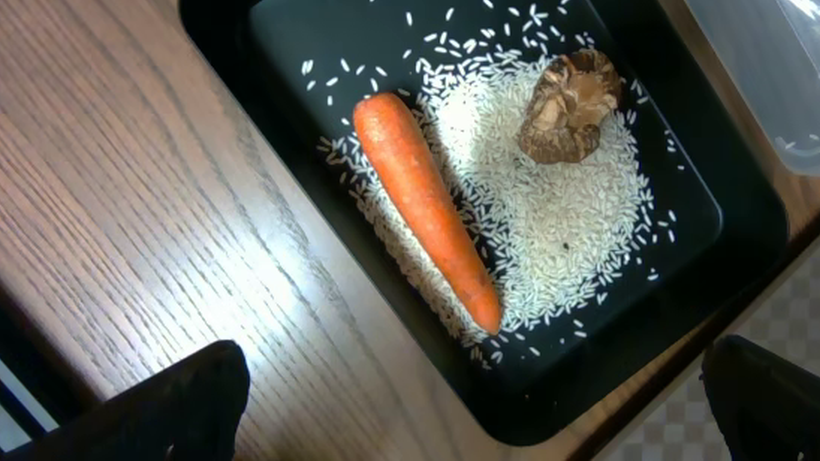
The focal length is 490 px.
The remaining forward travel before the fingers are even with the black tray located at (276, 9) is 19.1 centimetres.
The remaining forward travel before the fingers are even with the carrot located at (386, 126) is 14.6 centimetres.
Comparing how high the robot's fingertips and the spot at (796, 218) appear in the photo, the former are lower.
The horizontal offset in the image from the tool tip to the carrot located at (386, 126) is 4.2 centimetres to the left.
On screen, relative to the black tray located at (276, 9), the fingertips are lower.
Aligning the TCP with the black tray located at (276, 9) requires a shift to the left.
